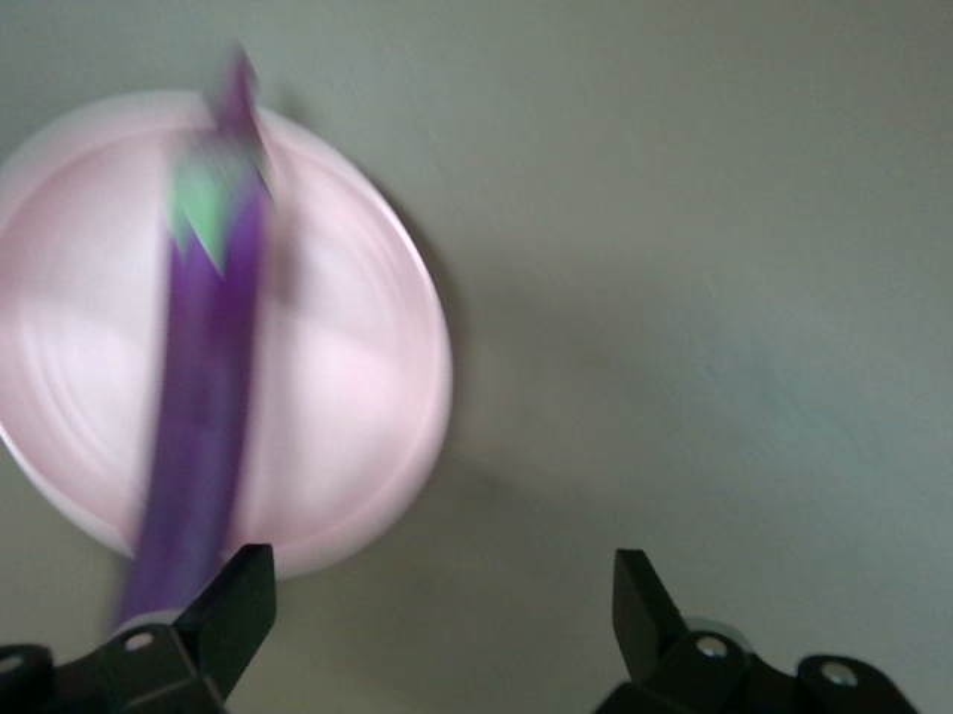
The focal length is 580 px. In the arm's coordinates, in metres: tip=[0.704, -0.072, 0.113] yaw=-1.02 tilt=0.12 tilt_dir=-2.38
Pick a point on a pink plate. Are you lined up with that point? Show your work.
Pink plate: pixel (352, 378)
Going straight down, the gripper lands at: (453, 443)
Error right in the image ≈ -0.045 m
Error up in the image ≈ 0.035 m
Image right, in the arm's axes = (cos(yaw), sin(yaw)) = (cos(-1.02), sin(-1.02)) = (0.523, -0.852)
Image up, in the arm's axes = (-sin(yaw), cos(yaw)) = (0.852, 0.523)
Move = error right × image right + error up × image up = -0.045 × (0.523, -0.852) + 0.035 × (0.852, 0.523) = (0.006, 0.057) m
Goal = tip + move = (0.704, -0.072) + (0.006, 0.057) = (0.710, -0.015) m
Distance to move = √(0.006² + 0.057²) = 0.057 m
Lined up (within 0.02 m)? 0.057 ≥ 0.02, so no
